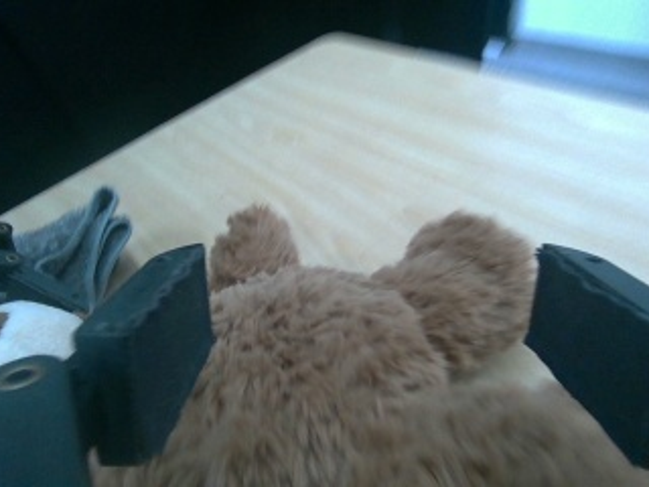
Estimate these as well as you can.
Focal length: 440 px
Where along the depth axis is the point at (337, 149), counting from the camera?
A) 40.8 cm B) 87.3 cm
A
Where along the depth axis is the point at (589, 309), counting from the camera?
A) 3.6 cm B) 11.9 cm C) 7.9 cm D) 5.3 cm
C
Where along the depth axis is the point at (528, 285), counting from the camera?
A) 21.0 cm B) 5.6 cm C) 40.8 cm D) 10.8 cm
A
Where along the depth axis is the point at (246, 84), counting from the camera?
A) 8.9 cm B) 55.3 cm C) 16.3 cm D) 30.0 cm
B
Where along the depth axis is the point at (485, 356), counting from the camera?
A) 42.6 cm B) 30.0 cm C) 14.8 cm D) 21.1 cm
D
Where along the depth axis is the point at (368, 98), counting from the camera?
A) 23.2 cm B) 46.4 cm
B
